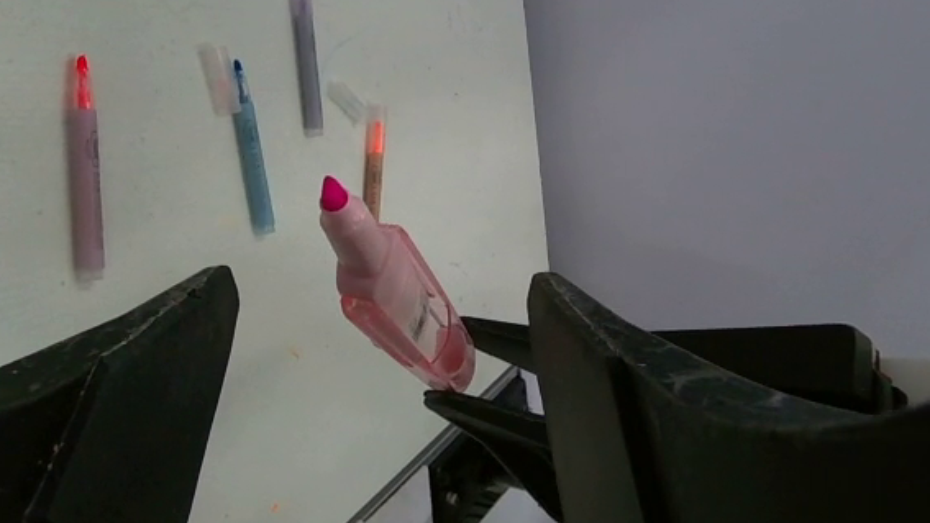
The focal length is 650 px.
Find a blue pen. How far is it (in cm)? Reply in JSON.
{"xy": [251, 164], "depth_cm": 38.8}
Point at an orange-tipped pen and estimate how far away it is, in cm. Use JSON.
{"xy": [374, 169], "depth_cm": 49.4}
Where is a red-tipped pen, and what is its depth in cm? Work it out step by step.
Location: (84, 181)
Edge pixels: (77, 56), (90, 279)
Apparent size = √((90 − 77)² + (279 − 56)²) = 223 px
Actual size ≈ 10.5 cm
Depth = focal length × actual size / apparent size = 650 × 10.5 / 223 = 30.6 cm
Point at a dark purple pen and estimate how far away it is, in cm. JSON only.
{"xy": [307, 41], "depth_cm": 42.9}
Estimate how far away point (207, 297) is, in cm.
13.0
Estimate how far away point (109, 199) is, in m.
0.317
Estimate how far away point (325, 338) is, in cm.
45.3
